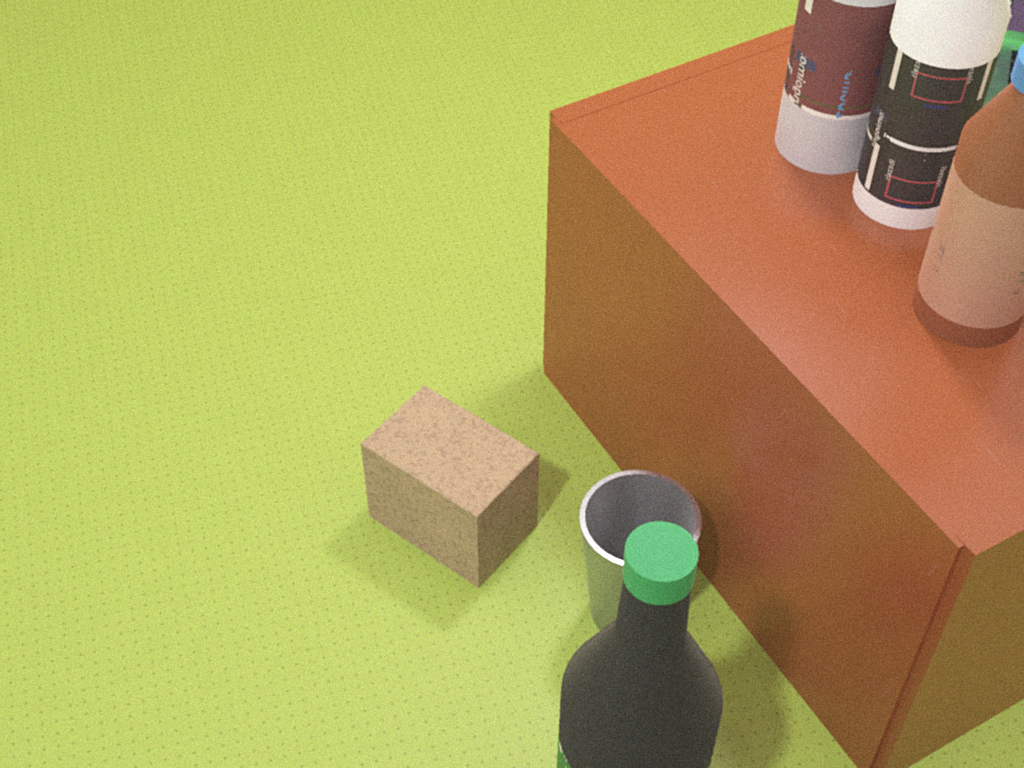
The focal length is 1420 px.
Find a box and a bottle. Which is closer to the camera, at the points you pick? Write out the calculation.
Box: pixel (451, 484), depth ≈ 88.3 cm
Bottle: pixel (643, 669), depth ≈ 61.7 cm
Compare the depths: 61.7 < 88.3
Closer to the camera: bottle
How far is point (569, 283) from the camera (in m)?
0.948
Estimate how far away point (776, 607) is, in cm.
85.6
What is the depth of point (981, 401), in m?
0.724
